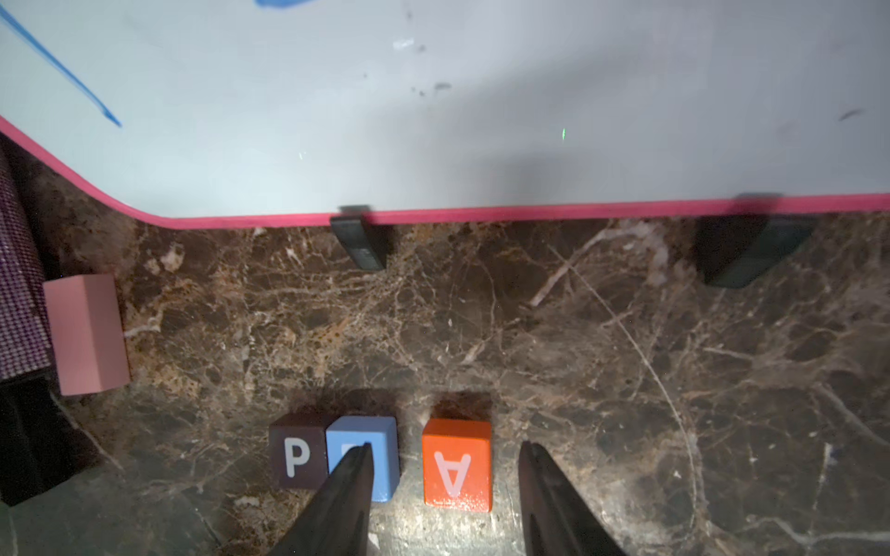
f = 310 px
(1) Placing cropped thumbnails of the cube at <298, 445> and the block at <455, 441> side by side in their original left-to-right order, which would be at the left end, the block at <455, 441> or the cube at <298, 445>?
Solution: The cube
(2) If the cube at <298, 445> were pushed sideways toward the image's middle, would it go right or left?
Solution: Right
